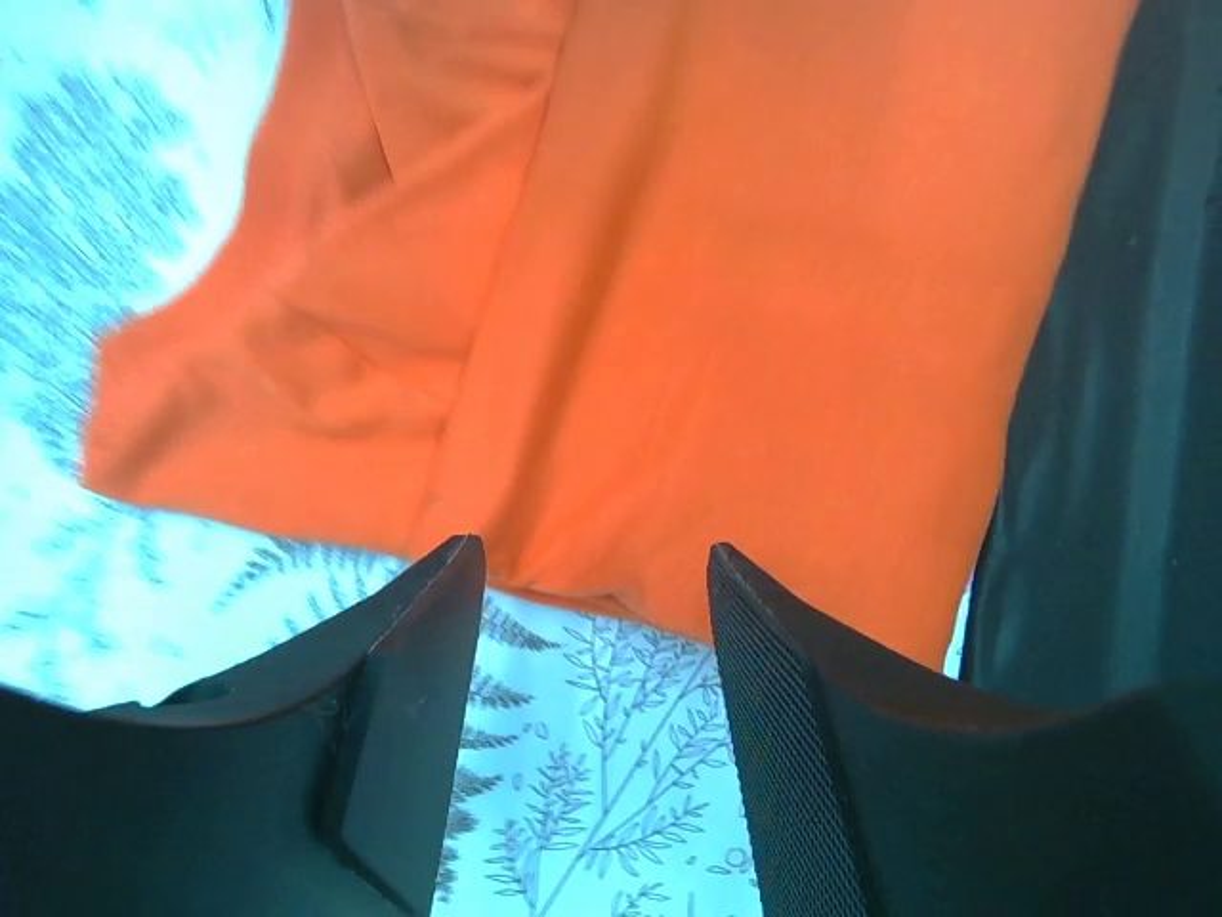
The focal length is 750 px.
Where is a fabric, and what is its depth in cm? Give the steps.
Location: (608, 287)
Edge pixels: (251, 159), (1027, 346)
Span in the image = √((1027 - 251)² + (346 - 159)²) = 798 px
Physical span ≈ 22.2 cm
Distance from the camera = focal length · physical span / span in the image = 750 · 22.2 / 798 = 20.9 cm
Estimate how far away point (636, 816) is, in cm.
22.8
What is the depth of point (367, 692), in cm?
8.0
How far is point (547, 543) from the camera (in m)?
0.201
